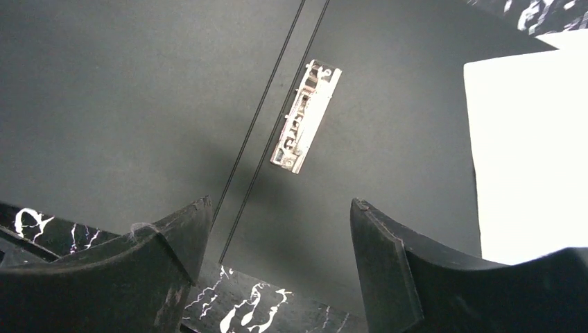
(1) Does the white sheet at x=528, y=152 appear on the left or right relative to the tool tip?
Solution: Right.
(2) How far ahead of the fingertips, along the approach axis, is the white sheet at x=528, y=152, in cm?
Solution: 10.9 cm.
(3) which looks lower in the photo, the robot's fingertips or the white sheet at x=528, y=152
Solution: The robot's fingertips.
